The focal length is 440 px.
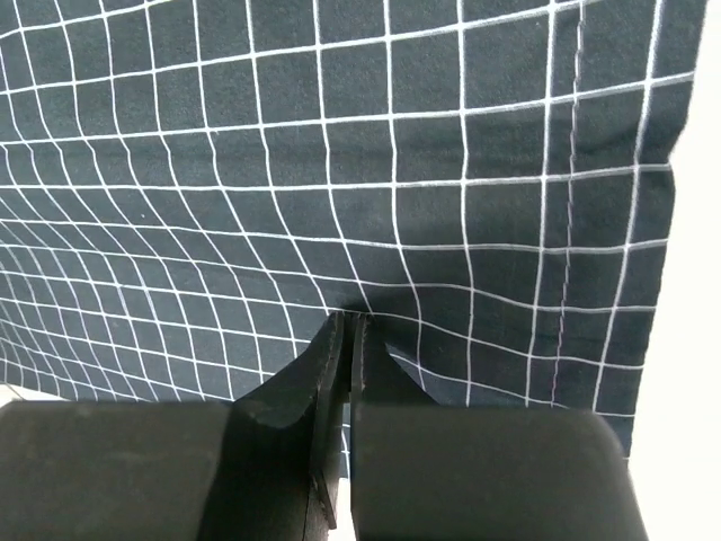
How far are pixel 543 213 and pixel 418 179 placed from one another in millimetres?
31

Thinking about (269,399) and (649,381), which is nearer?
(269,399)

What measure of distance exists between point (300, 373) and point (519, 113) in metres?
0.073

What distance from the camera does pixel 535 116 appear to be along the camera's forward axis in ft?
0.311

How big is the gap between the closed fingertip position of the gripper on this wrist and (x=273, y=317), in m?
0.032

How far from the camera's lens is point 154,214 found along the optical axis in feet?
0.506

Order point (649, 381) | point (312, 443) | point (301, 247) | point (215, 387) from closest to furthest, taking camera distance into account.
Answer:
point (312, 443)
point (649, 381)
point (301, 247)
point (215, 387)

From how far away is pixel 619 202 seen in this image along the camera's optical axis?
9.7cm

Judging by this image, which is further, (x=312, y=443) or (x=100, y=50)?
(x=100, y=50)

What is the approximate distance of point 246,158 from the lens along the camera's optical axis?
0.424ft

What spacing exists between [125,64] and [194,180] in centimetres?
3.8

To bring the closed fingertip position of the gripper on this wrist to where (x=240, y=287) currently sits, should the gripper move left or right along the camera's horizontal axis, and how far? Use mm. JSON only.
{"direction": "left", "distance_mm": 42}

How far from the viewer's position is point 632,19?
81 mm

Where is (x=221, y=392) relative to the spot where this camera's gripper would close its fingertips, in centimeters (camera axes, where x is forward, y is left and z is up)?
(4.3, 5.9, -3.6)

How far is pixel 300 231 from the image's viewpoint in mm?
134

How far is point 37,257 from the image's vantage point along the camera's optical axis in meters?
0.199

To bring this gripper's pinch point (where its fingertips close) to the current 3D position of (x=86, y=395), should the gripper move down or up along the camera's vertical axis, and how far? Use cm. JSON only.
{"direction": "down", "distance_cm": 5.2}

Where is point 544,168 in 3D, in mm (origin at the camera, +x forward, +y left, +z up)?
(99, -39, 22)

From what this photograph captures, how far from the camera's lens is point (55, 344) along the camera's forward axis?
0.231 m

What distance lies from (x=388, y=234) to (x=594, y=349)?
62mm

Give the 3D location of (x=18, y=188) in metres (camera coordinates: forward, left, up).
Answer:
(0.174, 0.140, 0.031)

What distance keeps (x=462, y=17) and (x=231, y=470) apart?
93 millimetres

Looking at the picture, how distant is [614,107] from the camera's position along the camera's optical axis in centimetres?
8.8

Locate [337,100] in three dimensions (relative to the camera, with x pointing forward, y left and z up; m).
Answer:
(0.111, 0.008, 0.042)

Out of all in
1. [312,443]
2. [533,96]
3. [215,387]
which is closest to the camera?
[312,443]

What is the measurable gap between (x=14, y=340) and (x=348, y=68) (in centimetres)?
25.6
